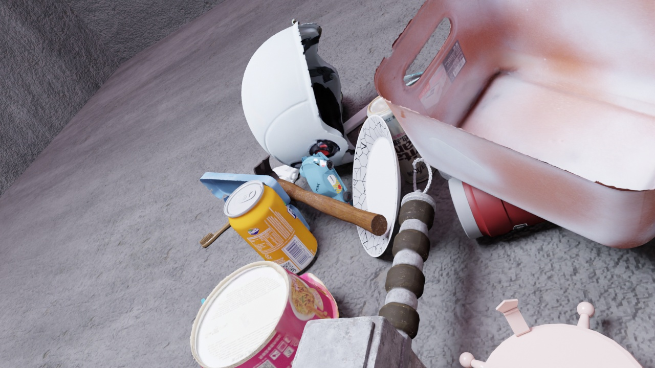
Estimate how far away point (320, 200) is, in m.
0.675
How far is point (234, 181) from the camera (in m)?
0.784
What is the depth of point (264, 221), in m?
0.651
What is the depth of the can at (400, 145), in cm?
68.1
